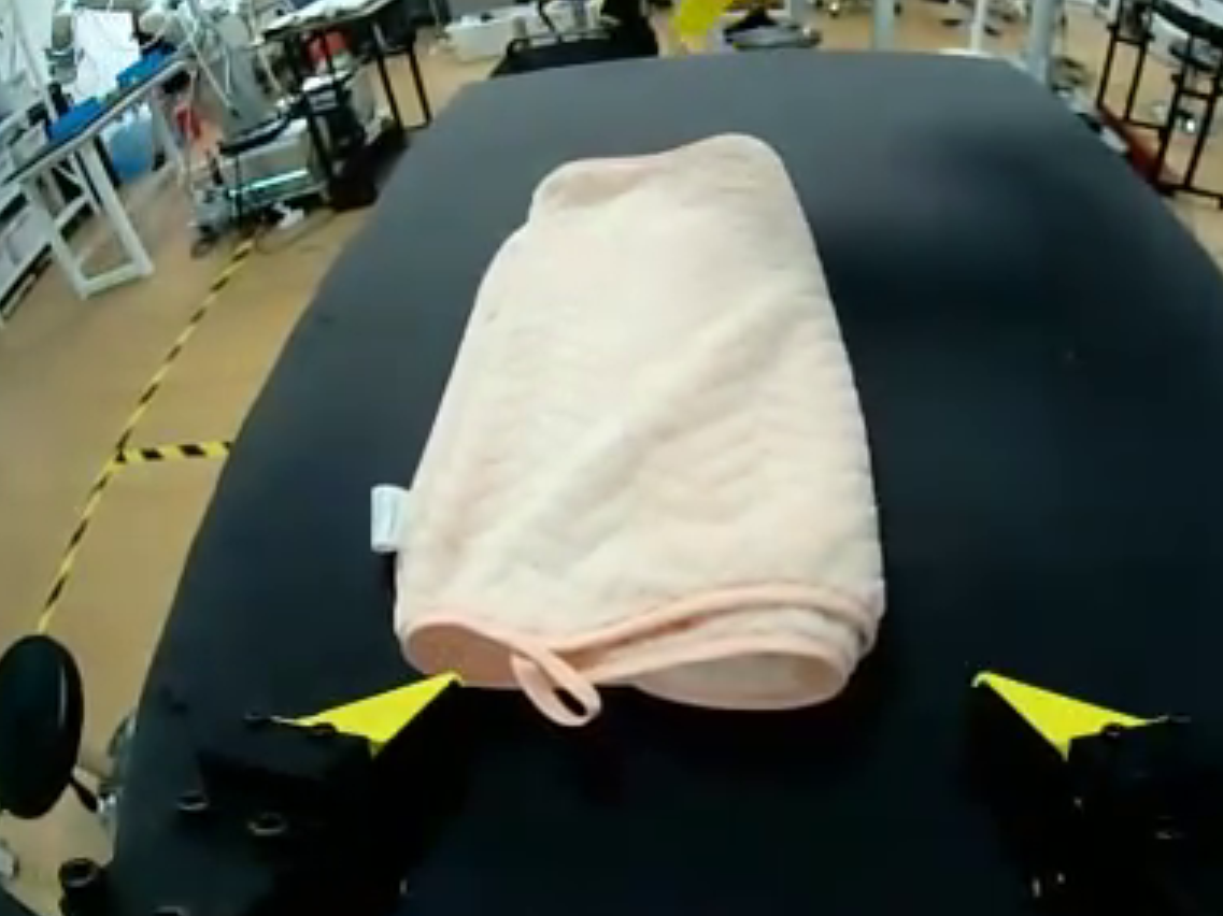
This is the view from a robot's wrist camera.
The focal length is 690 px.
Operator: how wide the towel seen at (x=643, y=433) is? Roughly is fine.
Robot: Around 19 cm, I'd say.
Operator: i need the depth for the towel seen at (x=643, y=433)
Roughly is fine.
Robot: That's 27 cm.
